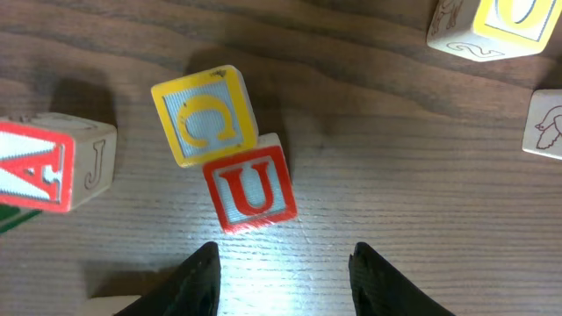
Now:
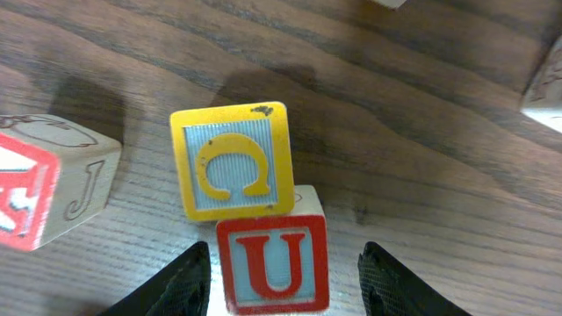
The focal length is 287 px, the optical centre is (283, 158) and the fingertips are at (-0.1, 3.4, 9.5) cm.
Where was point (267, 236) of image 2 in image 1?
[241, 168]
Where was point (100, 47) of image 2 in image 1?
[81, 50]
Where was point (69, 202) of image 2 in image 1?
[86, 173]
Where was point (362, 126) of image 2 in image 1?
[305, 79]
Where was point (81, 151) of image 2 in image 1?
[87, 132]
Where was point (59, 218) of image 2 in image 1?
[81, 186]
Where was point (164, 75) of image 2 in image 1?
[139, 64]
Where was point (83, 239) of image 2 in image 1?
[101, 211]
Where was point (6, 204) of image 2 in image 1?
[40, 179]
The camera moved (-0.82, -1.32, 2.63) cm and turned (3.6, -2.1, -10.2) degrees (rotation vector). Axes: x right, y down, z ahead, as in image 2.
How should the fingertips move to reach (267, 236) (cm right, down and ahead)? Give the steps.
In image 1: (241, 168)
Lens distortion: small
Corrected for the turn = (241, 168) rotated by (-3.6, 2.1, 10.2) degrees = (249, 179)
Disparity in y = 179 - 236 = -57 px
Pixels from centre = 179 - 158 = 21 px
Depth = (focal length × move down - pixels from centre × move ahead) / disparity = (287 × (-1.32) - 21 × 2.63) / (-57) = (-378.84 - 55.23) / (-57) = -434.07 / (-57) = 7.6 cm
Right of the camera = (x - centre x) × depth / focal length = (267 - 283) × 7.6 / 287 = -0.4 cm
Down from the camera = (y - centre y) × depth / focal length = (236 - 158) × 7.6 / 287 = 2.1 cm
From the fingertips = (right, down, depth) - fingertips = (-0.4, 2.1, 7.6) - (-0.1, 3.4, 9.5) = (-0.3, -1.3, -1.9) cm
Between the fingers? no
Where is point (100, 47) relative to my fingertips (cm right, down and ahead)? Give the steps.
In image 1: (81, 50)
Lens distortion: small
Corrected for the turn = (81, 50) rotated by (-3.6, 2.1, 10.2) degrees = (120, 41)
Disparity in x = 120 - 100 = 20 px
Pixels from centre = 120 - 283 = -163 px
Depth = (focal length × move right - pixels from centre × move ahead) / disparity = (287 × (-0.82) - (-163) × 2.63) / 20 = (-235.34 - (-428.69)) / 20 = 193.35 / 20 = 9.7 cm
Right of the camera = (x - centre x) × depth / focal length = (100 - 283) × 9.7 / 287 = -6.2 cm
Down from the camera = (y - centre y) × depth / focal length = (47 - 158) × 9.7 / 287 = -3.8 cm
From the fingertips = (right, down, depth) - fingertips = (-6.2, -3.8, 9.7) - (-0.1, 3.4, 9.5) = (-6.1, -7.2, 0.2) cm
Between the fingers? no
